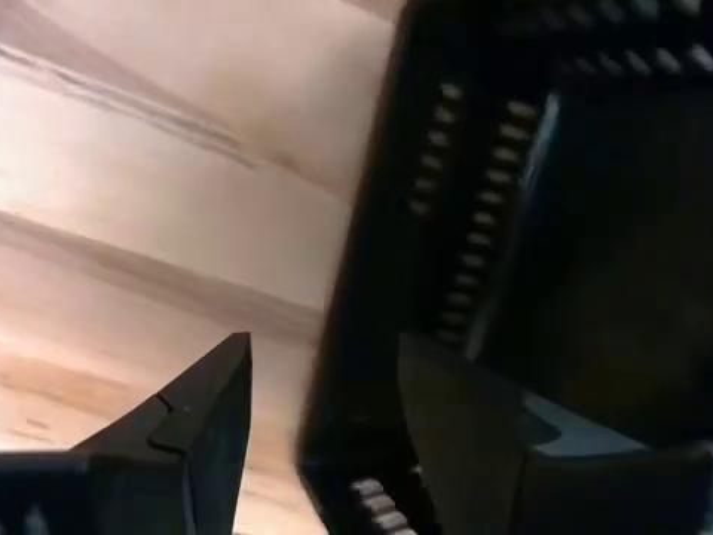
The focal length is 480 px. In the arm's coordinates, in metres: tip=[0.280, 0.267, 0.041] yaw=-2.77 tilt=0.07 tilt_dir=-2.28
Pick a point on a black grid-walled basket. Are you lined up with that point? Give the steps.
Black grid-walled basket: at (574, 223)
Going straight down, the gripper lands at: (311, 278)
Error right in the picture ≈ 0.083 m
Error up in the picture ≈ 0.019 m
Picture right, in the arm's axes = (cos(yaw), sin(yaw)) = (cos(-2.77), sin(-2.77)) = (-0.932, -0.363)
Picture up, in the arm's axes = (-sin(yaw), cos(yaw)) = (0.363, -0.932)
Move = error right · picture right + error up · picture up = 0.083 · (-0.932, -0.363) + 0.019 · (0.363, -0.932) = (-0.070, -0.048) m
Goal = tip + move = (0.280, 0.267) + (-0.070, -0.048) = (0.210, 0.219) m
Length of the move = √((-0.070)² + (-0.048)²) = 0.085 m
Lined up (within 0.02 m)? 0.085 ≥ 0.02, so no
